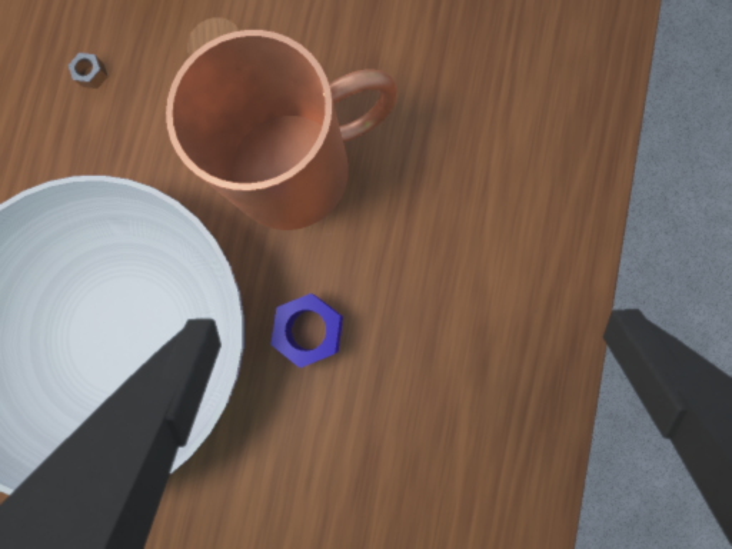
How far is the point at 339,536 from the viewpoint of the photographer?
0.288m

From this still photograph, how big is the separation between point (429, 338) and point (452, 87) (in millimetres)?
166

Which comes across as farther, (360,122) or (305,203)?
(360,122)

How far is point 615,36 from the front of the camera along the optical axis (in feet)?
1.036

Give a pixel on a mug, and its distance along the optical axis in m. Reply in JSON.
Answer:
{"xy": [269, 125], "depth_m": 0.316}

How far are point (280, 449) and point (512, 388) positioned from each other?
14.8 centimetres

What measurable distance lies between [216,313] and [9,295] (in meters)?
0.130

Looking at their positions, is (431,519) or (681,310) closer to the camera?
(431,519)

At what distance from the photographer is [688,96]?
103.0cm

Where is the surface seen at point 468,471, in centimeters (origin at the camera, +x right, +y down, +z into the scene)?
(6.2, 11.9, 28.9)

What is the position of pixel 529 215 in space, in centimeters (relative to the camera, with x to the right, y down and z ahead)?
(10.5, -3.8, 30.5)

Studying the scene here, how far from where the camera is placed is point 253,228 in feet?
1.026

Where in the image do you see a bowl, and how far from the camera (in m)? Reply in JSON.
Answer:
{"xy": [100, 308], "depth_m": 0.308}

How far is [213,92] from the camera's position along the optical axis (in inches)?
10.17

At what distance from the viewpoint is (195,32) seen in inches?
11.79

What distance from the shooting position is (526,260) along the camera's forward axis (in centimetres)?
30.2

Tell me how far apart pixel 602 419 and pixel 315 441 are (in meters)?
0.860

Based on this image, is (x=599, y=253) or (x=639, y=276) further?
(x=639, y=276)

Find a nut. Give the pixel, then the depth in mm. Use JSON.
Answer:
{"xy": [286, 335], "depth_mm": 287}

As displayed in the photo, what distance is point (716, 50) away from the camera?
103.8cm
